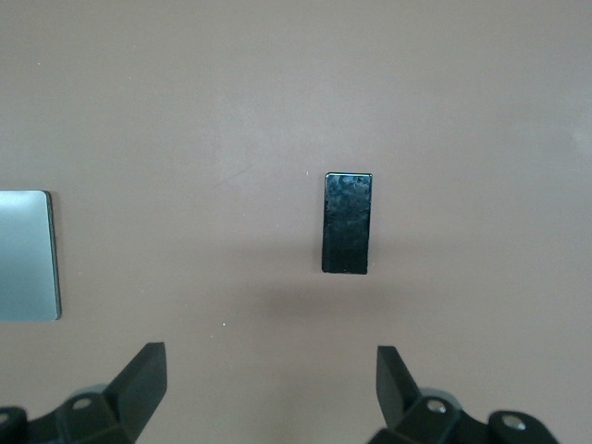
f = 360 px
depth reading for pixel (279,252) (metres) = 0.568
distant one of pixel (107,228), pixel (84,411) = pixel (107,228)
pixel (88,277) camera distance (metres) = 0.577
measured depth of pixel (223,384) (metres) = 0.594
